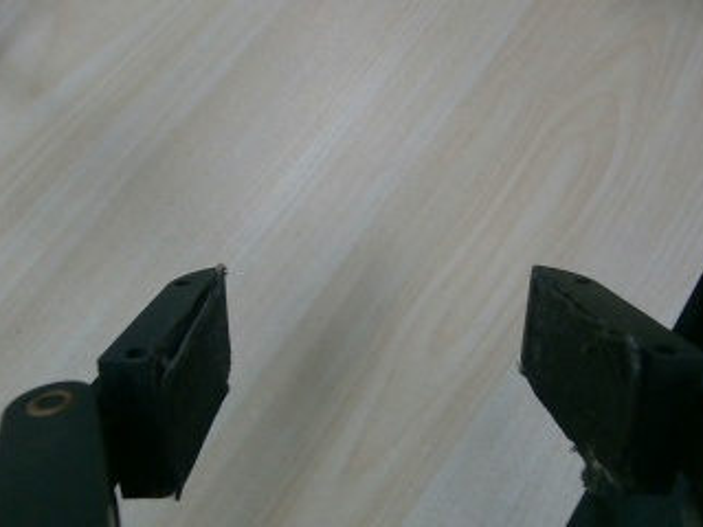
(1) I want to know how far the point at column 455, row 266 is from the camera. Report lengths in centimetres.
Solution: 17.3 cm.
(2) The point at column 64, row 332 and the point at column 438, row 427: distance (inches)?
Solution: 5.2 in.
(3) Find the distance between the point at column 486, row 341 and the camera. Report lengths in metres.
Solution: 0.169 m.
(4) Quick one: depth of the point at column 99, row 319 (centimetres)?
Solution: 16.2 cm.
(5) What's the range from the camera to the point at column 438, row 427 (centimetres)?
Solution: 16.2 cm.
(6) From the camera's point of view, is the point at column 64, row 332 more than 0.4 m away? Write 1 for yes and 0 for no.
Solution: 0
